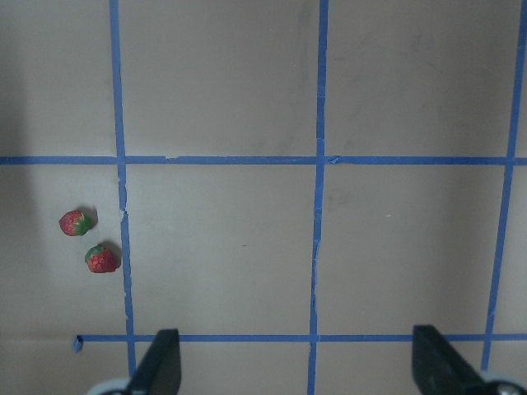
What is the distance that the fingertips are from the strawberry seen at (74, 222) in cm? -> 37.9
